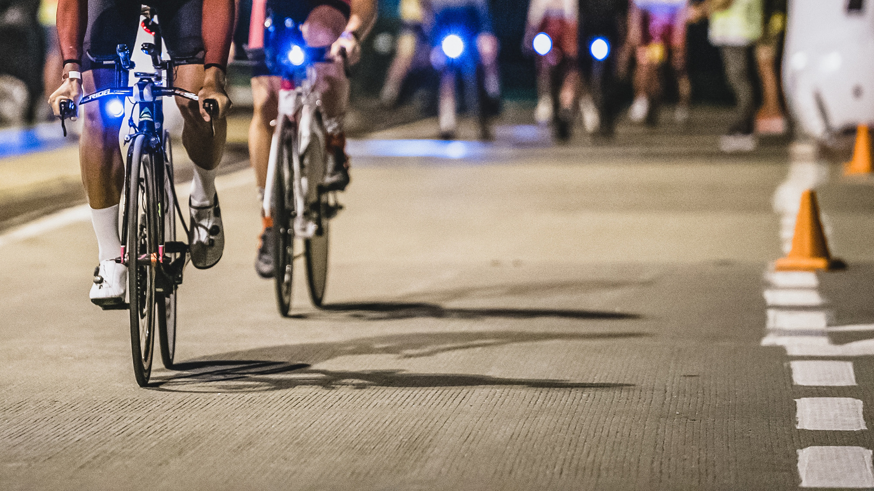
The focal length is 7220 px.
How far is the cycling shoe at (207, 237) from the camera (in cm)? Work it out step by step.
Edge pixels: (214, 198), (213, 265)
Physical span parallel to the image plane ≈ 18.8 cm
Span in the image = √((214 − 213)² + (265 − 198)²) = 67 px
Depth = focal length × physical span ÷ span in the image = 7220 × 18.8 ÷ 67 = 2025.9 cm
